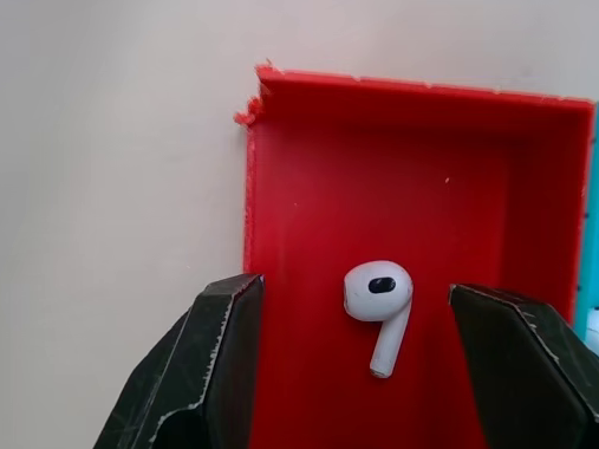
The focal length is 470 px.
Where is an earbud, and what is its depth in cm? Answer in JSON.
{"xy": [377, 287], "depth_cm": 11.3}
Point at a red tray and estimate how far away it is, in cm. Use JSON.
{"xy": [451, 182], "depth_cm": 12.5}
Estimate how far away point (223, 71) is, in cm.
11.8
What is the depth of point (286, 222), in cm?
12.0
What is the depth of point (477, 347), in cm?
8.9
